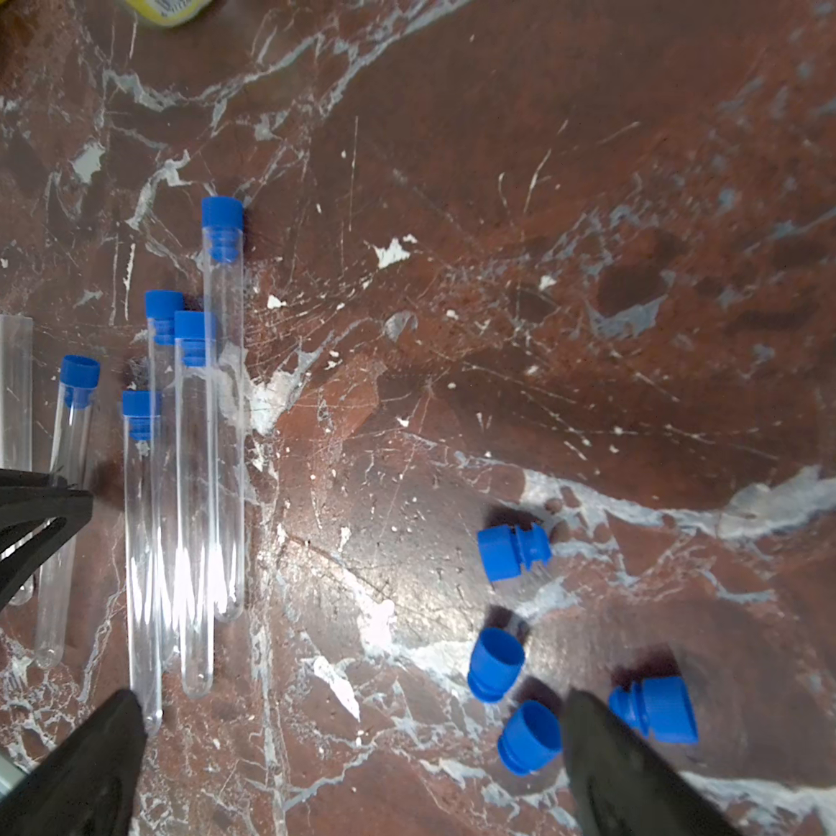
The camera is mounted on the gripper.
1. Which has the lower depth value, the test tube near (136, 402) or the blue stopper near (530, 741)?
The blue stopper.
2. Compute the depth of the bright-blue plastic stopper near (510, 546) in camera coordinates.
I'd estimate 0.149 m.
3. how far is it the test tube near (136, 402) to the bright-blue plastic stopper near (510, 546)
0.161 m
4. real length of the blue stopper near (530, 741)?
Best guess, 0.022 m.
